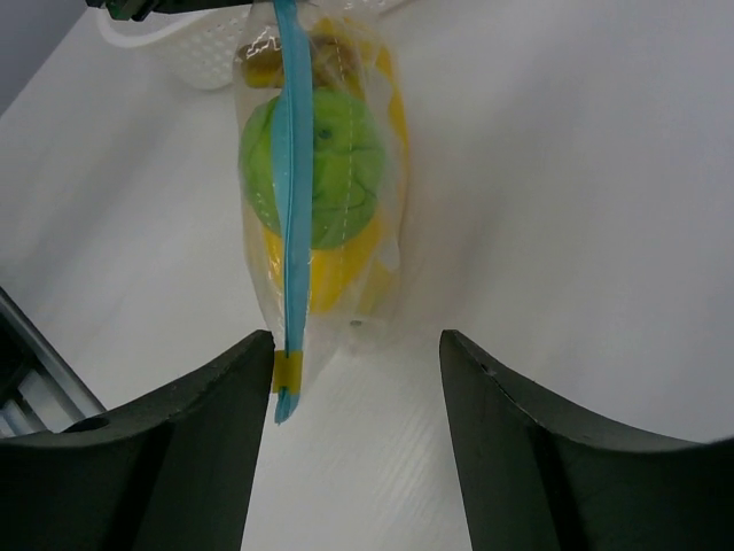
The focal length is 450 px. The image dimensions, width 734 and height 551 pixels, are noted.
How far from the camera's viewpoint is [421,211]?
0.316 meters

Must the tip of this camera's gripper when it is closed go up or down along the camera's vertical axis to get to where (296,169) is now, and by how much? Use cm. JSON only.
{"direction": "up", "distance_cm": 5.7}

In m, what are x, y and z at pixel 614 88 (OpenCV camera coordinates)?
(0.166, -0.128, 0.298)

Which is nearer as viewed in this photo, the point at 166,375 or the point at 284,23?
the point at 284,23

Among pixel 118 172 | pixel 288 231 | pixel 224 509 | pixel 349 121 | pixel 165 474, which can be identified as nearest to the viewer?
pixel 165 474

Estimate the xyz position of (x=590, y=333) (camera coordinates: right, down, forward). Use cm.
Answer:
(12.7, 3.1, 25.4)

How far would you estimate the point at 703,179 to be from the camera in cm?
26.0

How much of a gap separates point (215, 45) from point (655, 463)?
1.369ft

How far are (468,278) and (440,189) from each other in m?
0.070

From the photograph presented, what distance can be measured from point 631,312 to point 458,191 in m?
0.132

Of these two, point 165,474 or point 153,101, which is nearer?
point 165,474

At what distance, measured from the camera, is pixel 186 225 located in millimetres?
388

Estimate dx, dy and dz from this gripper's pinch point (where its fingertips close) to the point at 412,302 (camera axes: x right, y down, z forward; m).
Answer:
(0.034, -0.005, 0.147)

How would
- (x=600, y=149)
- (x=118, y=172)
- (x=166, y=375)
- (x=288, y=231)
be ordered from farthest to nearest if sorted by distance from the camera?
1. (x=118, y=172)
2. (x=166, y=375)
3. (x=600, y=149)
4. (x=288, y=231)

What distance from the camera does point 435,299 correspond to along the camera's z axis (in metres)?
0.292

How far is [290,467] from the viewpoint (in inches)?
11.29

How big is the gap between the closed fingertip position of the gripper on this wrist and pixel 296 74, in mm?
92

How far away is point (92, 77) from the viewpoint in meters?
0.518

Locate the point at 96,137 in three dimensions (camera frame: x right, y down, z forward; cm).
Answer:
(-28.9, -15.2, 47.5)

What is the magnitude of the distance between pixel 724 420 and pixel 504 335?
0.113 meters

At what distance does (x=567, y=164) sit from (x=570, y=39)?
10.5 cm

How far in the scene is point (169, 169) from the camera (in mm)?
420

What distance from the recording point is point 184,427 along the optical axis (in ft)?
0.254

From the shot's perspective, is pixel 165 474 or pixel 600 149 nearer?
pixel 165 474

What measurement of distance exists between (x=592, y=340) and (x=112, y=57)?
0.577 metres

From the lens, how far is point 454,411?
0.437ft

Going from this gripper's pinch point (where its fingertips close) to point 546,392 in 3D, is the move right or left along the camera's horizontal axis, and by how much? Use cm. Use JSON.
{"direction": "right", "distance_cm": 4.2}
